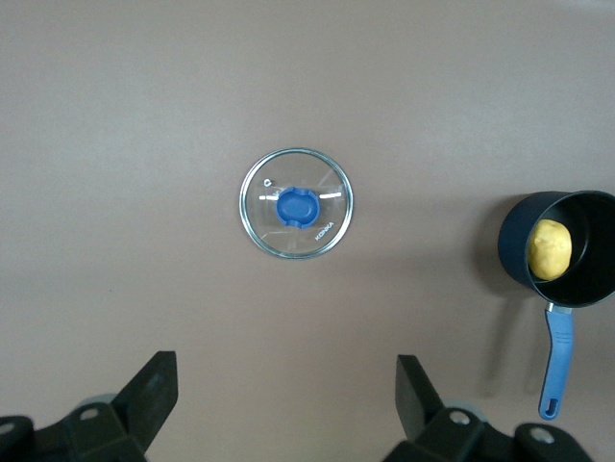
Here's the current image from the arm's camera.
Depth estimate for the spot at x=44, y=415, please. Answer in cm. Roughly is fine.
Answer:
61
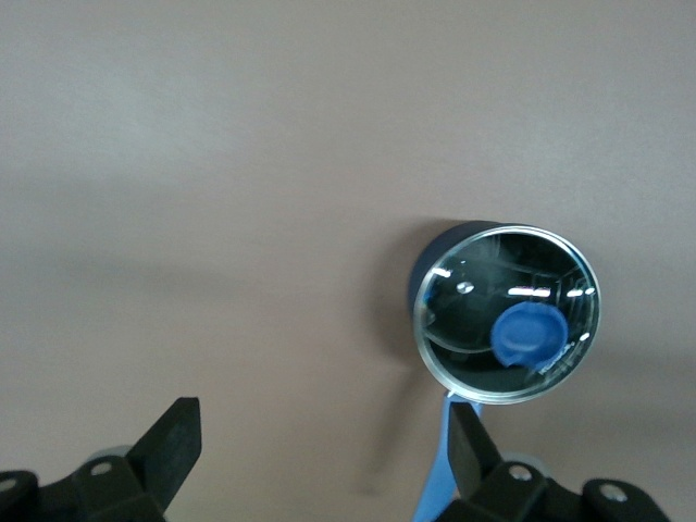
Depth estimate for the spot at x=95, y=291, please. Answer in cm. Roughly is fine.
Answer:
47
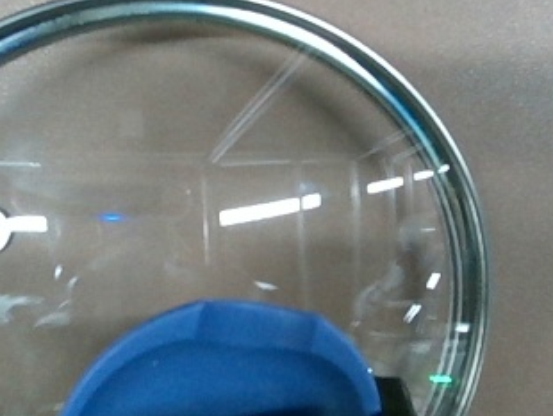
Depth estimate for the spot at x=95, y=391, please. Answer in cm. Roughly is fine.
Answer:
13
